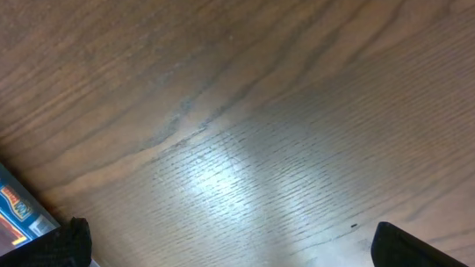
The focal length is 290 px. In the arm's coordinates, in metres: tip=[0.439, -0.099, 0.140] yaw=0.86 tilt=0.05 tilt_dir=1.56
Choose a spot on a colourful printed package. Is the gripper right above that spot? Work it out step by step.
Colourful printed package: pixel (0, 218)
Where the gripper would land: (225, 110)
Offset right in the picture ≈ -0.195 m
Offset up in the picture ≈ -0.089 m
Picture right, in the arm's axes = (cos(yaw), sin(yaw)) = (cos(0.86), sin(0.86)) = (0.652, 0.758)
Picture up, in the arm's axes = (-sin(yaw), cos(yaw)) = (-0.758, 0.652)
Move = offset right · picture right + offset up · picture up = -0.195 · (0.652, 0.758) + (-0.089) · (-0.758, 0.652) = (-0.060, -0.206) m
Goal = tip + move = (0.439, -0.099) + (-0.060, -0.206) = (0.379, -0.305) m
Distance to move = √((-0.060)² + (-0.206)²) = 0.215 m
Lined up (within 0.02 m)? 0.215 ≥ 0.02, so no
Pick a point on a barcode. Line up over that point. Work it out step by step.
Barcode: pixel (41, 227)
Where the gripper would land: (225, 110)
Offset right in the picture ≈ -0.170 m
Offset up in the picture ≈ -0.106 m
Picture right, in the arm's axes = (cos(yaw), sin(yaw)) = (cos(0.86), sin(0.86)) = (0.652, 0.758)
Picture up, in the arm's axes = (-sin(yaw), cos(yaw)) = (-0.758, 0.652)
Move = offset right · picture right + offset up · picture up = -0.170 · (0.652, 0.758) + (-0.106) · (-0.758, 0.652) = (-0.030, -0.198) m
Goal = tip + move = (0.439, -0.099) + (-0.030, -0.198) = (0.409, -0.297) m
Distance to move = √((-0.030)² + (-0.198)²) = 0.200 m
Lined up before moving (within 0.02 m)? 0.200 ≥ 0.02, so no
